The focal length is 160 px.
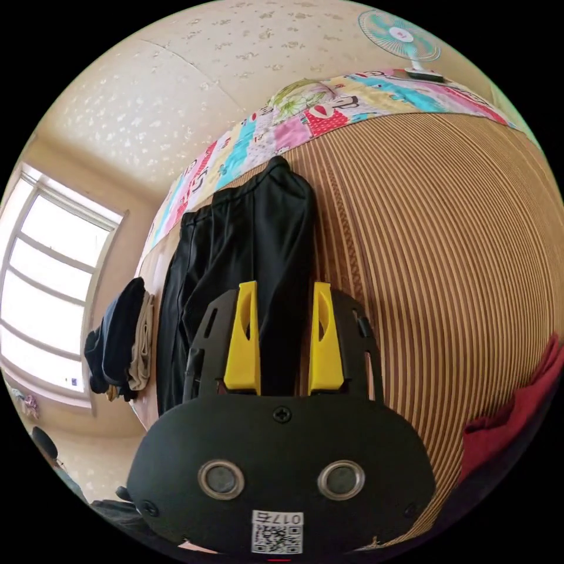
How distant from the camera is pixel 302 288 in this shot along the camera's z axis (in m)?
0.177

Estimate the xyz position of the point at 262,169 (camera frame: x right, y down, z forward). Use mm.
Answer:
(-45, -271, 324)

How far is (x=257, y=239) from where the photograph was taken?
0.237 meters

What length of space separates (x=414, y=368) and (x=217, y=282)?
0.270 m

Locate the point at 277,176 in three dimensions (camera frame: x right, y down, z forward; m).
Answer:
(-0.008, -0.193, 0.253)

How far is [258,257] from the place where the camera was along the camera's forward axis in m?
0.227

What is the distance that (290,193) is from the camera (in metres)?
0.228

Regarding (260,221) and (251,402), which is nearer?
(251,402)

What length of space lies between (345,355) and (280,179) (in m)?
0.282

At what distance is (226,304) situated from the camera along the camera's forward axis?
95 millimetres

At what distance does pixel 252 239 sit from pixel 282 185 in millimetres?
105

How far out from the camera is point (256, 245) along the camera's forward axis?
236 mm

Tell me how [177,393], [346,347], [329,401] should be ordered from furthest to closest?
1. [177,393]
2. [346,347]
3. [329,401]

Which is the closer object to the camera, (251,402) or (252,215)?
(251,402)

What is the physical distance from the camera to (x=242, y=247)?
24.6 centimetres

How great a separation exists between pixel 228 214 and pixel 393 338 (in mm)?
312

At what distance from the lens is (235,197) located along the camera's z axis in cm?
29.6

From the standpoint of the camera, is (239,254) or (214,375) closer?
(214,375)

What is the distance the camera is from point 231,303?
0.312ft

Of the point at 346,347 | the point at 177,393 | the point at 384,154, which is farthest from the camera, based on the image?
the point at 177,393

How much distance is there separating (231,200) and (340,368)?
0.339 metres

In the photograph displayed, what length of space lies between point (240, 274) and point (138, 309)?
1.442 ft

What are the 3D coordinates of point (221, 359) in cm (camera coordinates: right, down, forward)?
(-2.7, 3.3, 6.7)
